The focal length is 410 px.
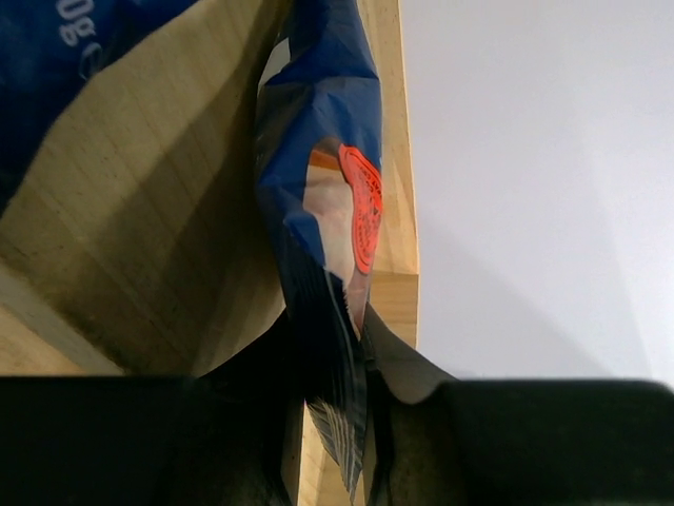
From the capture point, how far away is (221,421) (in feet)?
0.15

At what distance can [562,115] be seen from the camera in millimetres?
381

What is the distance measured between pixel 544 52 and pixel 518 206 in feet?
0.56

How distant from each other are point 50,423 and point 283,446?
0.07 m

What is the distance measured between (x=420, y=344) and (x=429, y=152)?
1.246ft

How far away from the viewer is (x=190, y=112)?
0.12 metres

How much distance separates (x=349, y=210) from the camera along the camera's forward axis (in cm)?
9.5

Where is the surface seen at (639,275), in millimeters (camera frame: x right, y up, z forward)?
(380, -24, 511)

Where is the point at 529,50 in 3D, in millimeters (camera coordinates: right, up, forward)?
(162, 175, 344)

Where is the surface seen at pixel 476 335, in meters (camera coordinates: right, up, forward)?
(0.223, -0.127, 0.661)

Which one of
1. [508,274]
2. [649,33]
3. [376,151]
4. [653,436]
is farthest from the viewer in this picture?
[508,274]

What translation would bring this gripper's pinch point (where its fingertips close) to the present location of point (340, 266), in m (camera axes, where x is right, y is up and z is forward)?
(0.002, 0.017, -0.061)

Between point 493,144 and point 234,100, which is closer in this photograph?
point 234,100

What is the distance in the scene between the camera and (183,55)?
11.2 centimetres

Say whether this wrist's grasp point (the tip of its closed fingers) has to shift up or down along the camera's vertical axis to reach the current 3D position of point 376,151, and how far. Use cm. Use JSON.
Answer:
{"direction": "up", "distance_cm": 4.9}

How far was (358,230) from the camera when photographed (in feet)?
0.32

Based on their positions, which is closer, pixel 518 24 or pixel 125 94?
pixel 125 94

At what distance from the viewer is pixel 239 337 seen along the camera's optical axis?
155mm

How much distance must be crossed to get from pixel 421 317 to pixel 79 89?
62.4 cm

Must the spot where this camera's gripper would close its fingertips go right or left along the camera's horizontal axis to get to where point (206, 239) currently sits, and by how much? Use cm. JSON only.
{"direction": "left", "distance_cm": 4.0}

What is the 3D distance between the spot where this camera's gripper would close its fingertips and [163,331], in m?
0.06

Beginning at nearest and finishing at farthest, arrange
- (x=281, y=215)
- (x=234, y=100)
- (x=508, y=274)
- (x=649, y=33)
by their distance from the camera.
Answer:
(x=281, y=215) → (x=234, y=100) → (x=649, y=33) → (x=508, y=274)

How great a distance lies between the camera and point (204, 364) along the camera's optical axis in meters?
0.13

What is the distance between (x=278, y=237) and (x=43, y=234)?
0.04 meters

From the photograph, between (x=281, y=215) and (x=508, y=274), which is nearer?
(x=281, y=215)

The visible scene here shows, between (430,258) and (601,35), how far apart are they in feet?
0.99

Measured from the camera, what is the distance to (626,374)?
67.4cm
